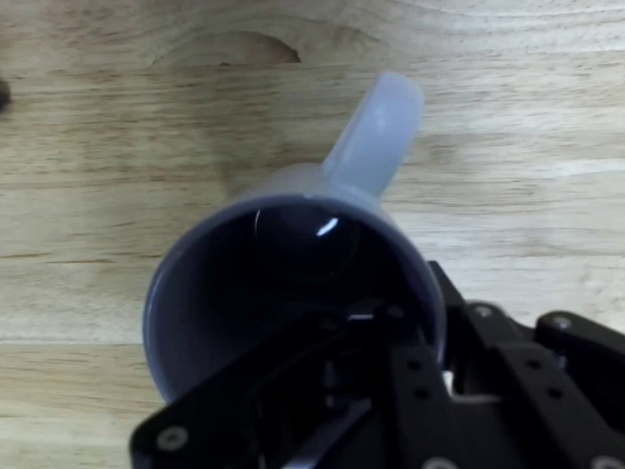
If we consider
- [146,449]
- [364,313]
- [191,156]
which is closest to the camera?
[146,449]

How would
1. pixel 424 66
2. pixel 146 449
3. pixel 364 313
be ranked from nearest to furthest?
1. pixel 146 449
2. pixel 364 313
3. pixel 424 66

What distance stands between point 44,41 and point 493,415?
0.857 feet

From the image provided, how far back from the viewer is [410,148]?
0.241m

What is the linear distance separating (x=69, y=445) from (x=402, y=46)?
310 millimetres

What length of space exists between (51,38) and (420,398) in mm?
250

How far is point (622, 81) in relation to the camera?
0.735 ft

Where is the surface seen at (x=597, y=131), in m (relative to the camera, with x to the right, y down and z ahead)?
(0.140, -0.050, 0.231)

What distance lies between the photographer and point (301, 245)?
24.3 cm

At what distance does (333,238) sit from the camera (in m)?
0.242

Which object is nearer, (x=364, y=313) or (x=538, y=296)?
(x=364, y=313)

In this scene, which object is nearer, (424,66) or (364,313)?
(364,313)

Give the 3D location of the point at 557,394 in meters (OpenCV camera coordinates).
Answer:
(0.046, 0.030, 0.088)

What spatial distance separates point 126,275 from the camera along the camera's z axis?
0.273m

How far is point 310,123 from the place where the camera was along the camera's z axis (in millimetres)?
242

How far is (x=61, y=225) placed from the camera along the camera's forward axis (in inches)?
10.56

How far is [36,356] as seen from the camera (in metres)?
0.292

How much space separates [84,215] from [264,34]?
0.449ft

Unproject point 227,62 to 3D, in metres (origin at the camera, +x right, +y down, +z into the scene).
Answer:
(-0.042, -0.085, 0.238)

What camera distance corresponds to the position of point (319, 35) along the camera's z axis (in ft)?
0.756

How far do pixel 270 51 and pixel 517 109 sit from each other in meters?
0.124

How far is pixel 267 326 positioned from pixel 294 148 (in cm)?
9.3

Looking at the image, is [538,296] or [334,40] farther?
[538,296]
